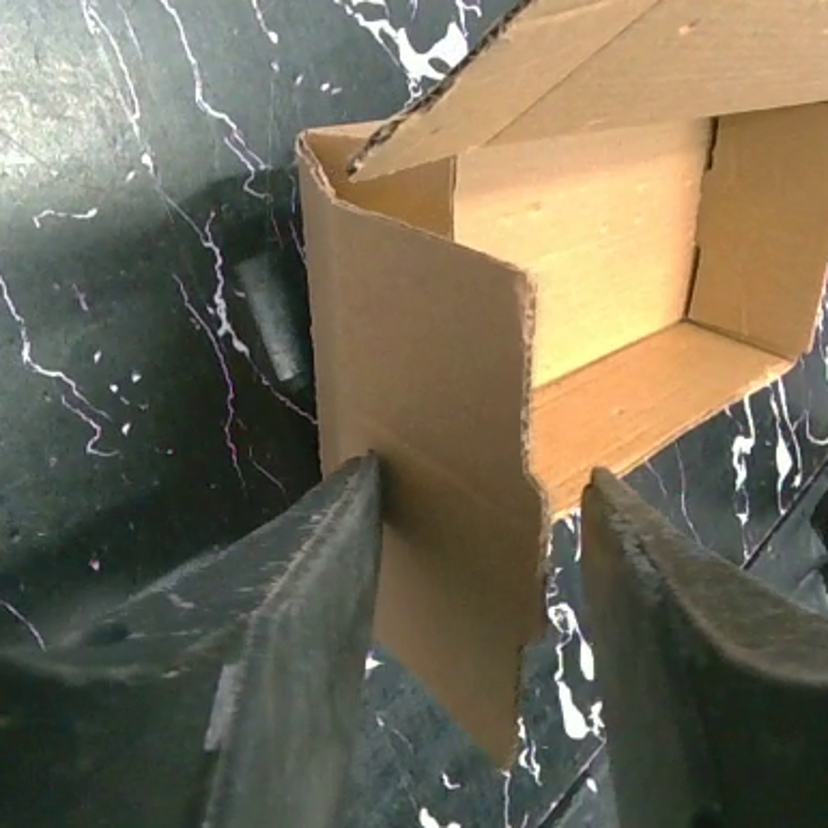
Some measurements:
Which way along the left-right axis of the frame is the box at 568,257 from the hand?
right
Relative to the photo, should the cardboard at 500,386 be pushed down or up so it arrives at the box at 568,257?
up
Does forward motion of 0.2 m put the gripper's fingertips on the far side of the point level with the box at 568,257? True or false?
true
